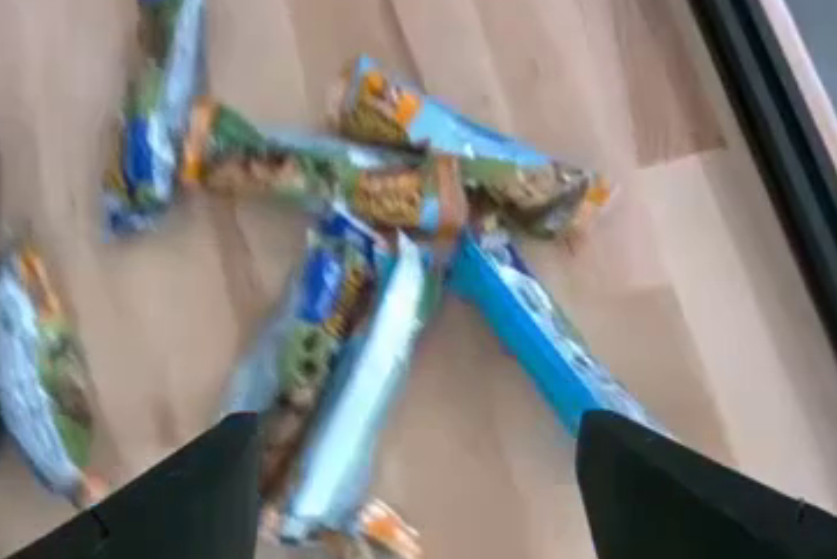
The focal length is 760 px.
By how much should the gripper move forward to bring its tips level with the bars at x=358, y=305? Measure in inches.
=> 7.8 inches
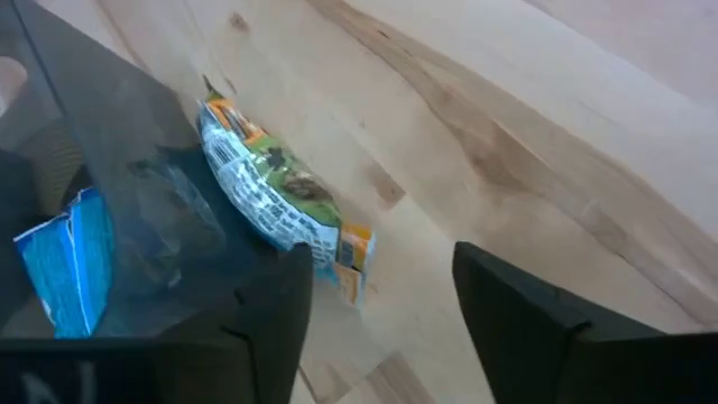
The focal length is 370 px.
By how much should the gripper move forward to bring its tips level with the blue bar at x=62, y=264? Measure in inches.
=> 3.0 inches
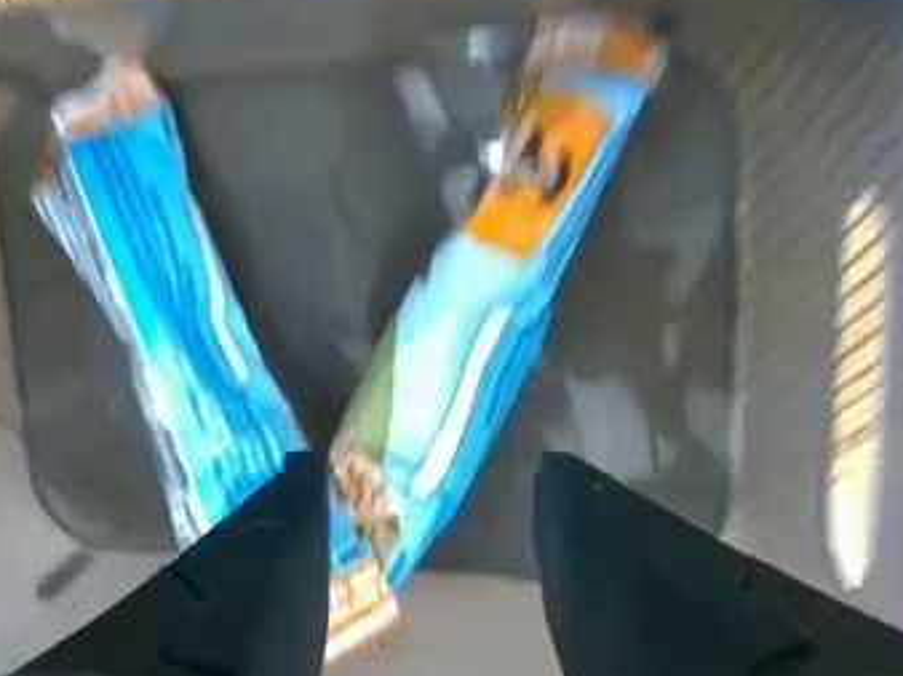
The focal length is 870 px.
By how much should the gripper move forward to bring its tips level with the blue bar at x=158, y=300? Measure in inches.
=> 3.0 inches
